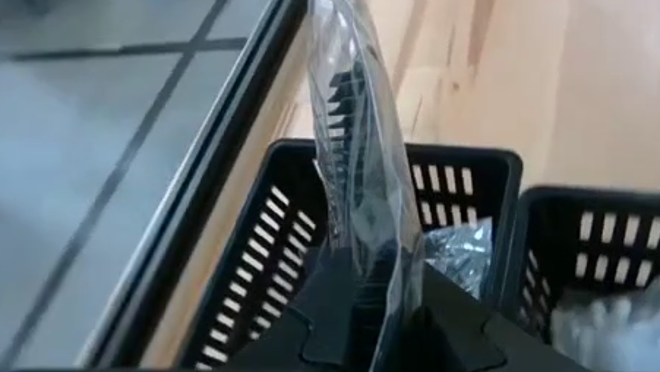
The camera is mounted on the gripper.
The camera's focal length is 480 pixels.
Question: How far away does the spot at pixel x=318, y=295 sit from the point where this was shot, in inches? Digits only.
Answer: 3.1

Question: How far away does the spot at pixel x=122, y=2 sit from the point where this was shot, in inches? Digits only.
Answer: 105.5

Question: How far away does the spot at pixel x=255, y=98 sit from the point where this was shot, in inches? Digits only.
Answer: 13.0

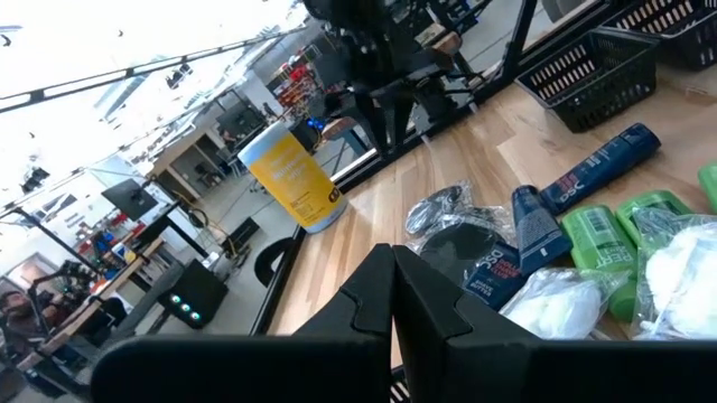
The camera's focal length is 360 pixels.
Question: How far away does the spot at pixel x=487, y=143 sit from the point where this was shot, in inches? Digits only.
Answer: 21.8

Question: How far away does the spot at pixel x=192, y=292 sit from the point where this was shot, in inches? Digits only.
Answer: 137.1

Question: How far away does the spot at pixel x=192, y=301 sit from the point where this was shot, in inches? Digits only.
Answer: 135.3

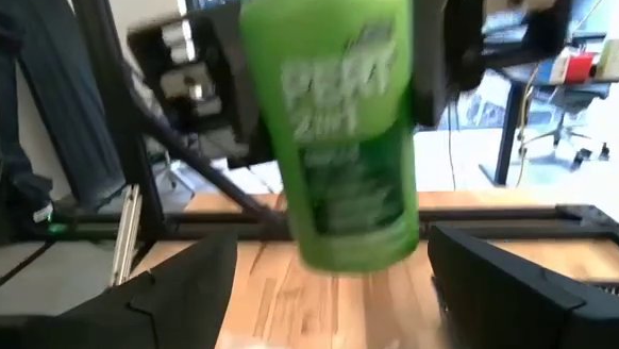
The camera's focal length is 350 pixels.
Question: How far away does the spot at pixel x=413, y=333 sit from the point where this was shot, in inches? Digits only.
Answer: 15.3

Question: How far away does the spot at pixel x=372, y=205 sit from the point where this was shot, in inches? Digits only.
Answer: 3.5

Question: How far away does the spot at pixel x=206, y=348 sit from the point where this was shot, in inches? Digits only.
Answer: 3.2

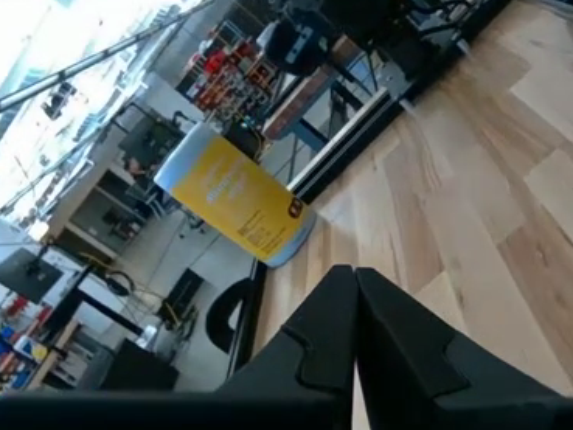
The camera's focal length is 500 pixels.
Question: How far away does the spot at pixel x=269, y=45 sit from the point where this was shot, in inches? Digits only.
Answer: 22.1

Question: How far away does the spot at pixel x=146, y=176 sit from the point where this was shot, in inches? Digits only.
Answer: 214.4

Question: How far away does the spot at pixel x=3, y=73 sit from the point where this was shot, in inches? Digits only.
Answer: 190.2

